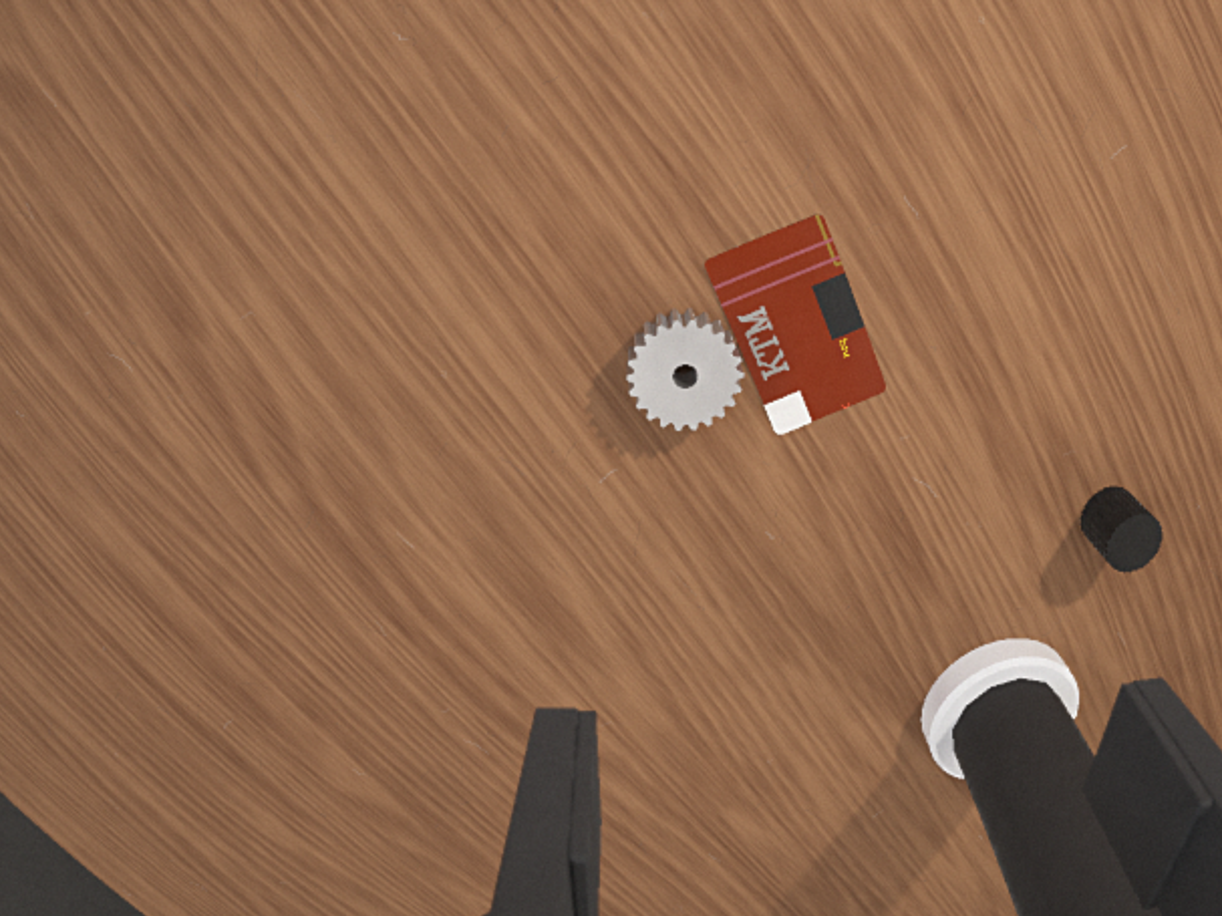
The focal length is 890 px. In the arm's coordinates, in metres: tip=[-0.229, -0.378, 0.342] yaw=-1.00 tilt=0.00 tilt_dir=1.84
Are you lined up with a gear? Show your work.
Gear: at (683, 387)
Going straight down, the gripper lands at: (711, 292)
Gap right in the image ≈ -0.012 m
Gap up in the image ≈ -0.036 m
Image right, in the arm's axes = (cos(yaw), sin(yaw)) = (cos(-1.00), sin(-1.00)) = (0.540, -0.841)
Image up, in the arm's axes = (-sin(yaw), cos(yaw)) = (0.841, 0.540)
Move = gap right · image right + gap up · image up = -0.012 · (0.540, -0.841) + (-0.036) · (0.841, 0.540) = (-0.037, -0.009) m
Target = tip + move = (-0.229, -0.378) + (-0.037, -0.009) = (-0.266, -0.387) m
Length of the move = √((-0.037)² + (-0.009)²) = 0.038 m
Lined up (within 0.02 m)? 0.038 ≥ 0.02, so no
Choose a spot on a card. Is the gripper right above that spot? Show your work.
Card: at (798, 323)
Going straight down, the gripper lands at: (711, 292)
Gap right in the image ≈ 0.037 m
Gap up in the image ≈ -0.012 m
Image right, in the arm's axes = (cos(yaw), sin(yaw)) = (cos(-1.00), sin(-1.00)) = (0.540, -0.841)
Image up, in the arm's axes = (-sin(yaw), cos(yaw)) = (0.841, 0.540)
Move = gap right · image right + gap up · image up = 0.037 · (0.540, -0.841) + (-0.012) · (0.841, 0.540) = (0.010, -0.038) m
Target = tip + move = (-0.229, -0.378) + (0.010, -0.038) = (-0.219, -0.416) m
Length of the move = √(0.010² + (-0.038)²) = 0.039 m
Lined up (within 0.02 m)? 0.039 ≥ 0.02, so no
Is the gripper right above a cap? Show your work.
Cap: at (1120, 528)
Going straight down, the gripper lands at: (711, 292)
Gap right in the image ≈ 0.198 m
Gap up in the image ≈ -0.099 m
Image right, in the arm's axes = (cos(yaw), sin(yaw)) = (cos(-1.00), sin(-1.00)) = (0.540, -0.841)
Image up, in the arm's axes = (-sin(yaw), cos(yaw)) = (0.841, 0.540)
Move = gap right · image right + gap up · image up = 0.198 · (0.540, -0.841) + (-0.099) · (0.841, 0.540) = (0.024, -0.220) m
Target = tip + move = (-0.229, -0.378) + (0.024, -0.220) = (-0.205, -0.598) m
Length of the move = √(0.024² + (-0.220)²) = 0.221 m
Lined up (within 0.02 m)? 0.221 ≥ 0.02, so no
